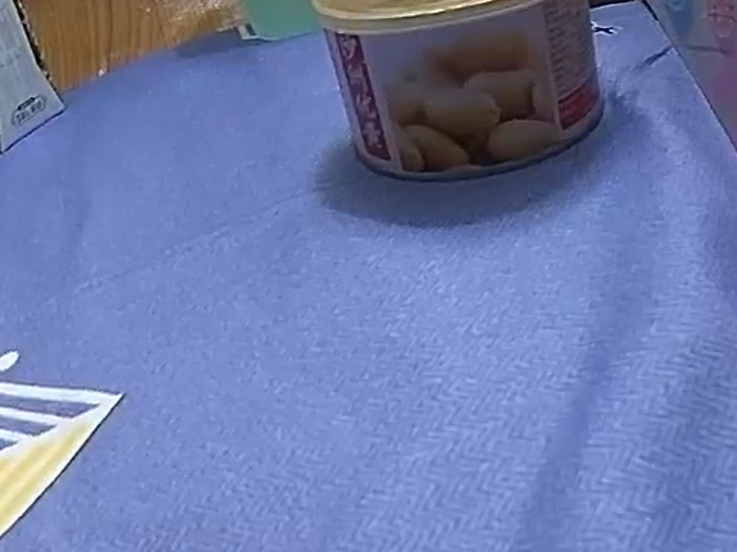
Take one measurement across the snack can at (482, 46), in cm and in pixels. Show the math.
Physical size ≈ 7.6 cm
Edge pixels: (339, 83), (590, 19)
Size in the image = √((590 − 339)² + (83 − 19)²) = 259 px
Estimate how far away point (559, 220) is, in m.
0.249
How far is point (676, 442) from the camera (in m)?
0.186
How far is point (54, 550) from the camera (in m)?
0.187
